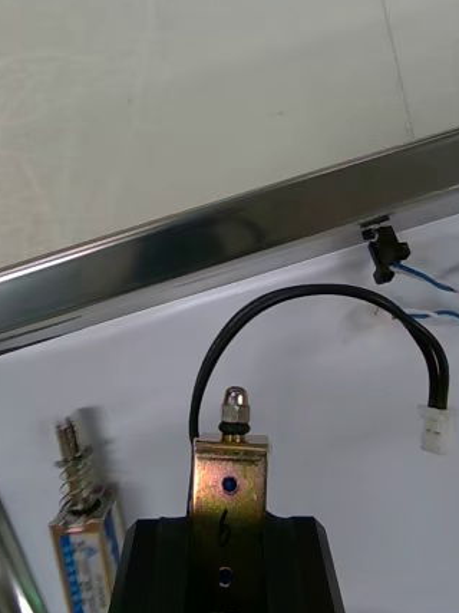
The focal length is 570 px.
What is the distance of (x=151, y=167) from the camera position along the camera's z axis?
0.456 ft

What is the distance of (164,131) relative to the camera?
0.452ft

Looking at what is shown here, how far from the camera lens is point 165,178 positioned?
5.51 inches

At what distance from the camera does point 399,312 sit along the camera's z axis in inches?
5.92

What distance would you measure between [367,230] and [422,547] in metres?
0.097

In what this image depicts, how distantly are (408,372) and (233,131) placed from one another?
81 millimetres

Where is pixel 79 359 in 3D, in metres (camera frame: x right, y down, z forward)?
(-0.038, 0.013, 0.145)

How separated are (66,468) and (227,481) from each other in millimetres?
56

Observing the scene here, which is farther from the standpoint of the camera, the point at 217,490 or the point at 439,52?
the point at 439,52

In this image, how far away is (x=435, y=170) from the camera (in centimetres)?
11.7

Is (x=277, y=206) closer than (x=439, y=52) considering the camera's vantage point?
Yes

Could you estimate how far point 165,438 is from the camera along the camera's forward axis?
0.153 m

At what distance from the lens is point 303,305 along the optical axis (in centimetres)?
15.0

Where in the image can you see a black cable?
[329,290]

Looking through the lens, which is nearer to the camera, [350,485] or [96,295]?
[96,295]

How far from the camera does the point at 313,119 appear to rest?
0.464 ft

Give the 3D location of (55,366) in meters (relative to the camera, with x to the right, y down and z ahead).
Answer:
(-0.044, 0.015, 0.145)

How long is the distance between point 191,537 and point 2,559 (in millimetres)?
80
